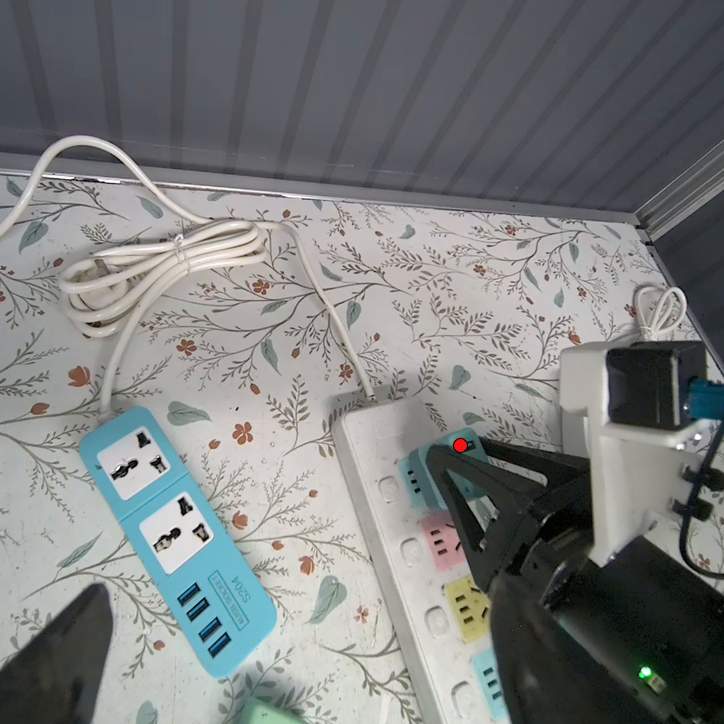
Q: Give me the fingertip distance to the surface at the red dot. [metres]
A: About 0.209 m.
